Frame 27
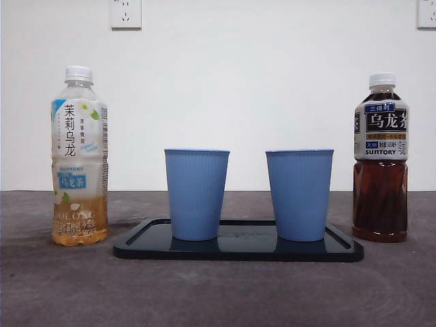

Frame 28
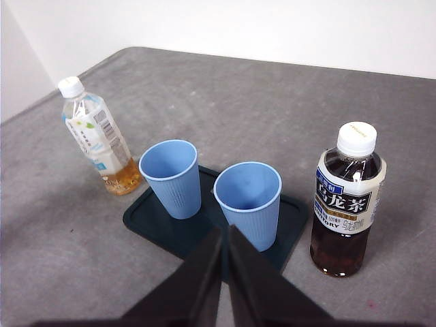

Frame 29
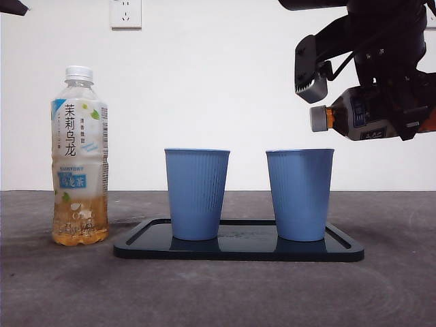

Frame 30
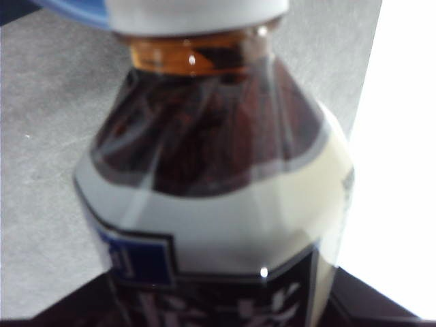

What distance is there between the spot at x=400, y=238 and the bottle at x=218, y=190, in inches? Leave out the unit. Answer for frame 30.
24.2
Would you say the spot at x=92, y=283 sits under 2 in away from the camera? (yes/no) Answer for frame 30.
No.
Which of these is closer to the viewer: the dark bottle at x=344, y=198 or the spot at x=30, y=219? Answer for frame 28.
dark bottle at x=344, y=198
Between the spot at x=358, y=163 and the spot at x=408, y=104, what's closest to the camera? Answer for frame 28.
spot at x=358, y=163
